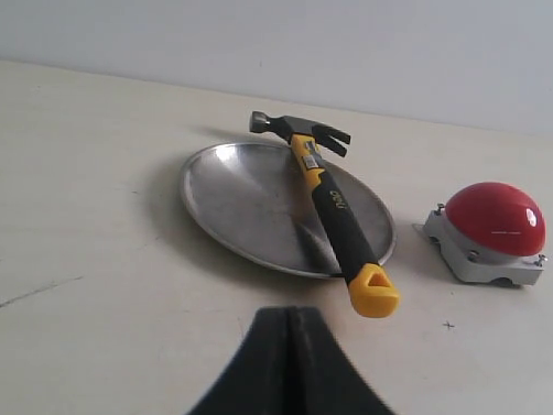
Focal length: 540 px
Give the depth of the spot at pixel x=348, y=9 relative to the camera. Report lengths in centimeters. 68 centimeters
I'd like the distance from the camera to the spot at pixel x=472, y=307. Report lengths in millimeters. 462 millimeters
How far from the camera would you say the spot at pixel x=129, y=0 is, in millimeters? 606 millimeters
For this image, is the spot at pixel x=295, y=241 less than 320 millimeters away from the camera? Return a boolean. false
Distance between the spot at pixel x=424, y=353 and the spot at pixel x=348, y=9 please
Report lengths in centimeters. 45 centimeters
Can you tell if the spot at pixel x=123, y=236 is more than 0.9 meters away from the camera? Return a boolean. false
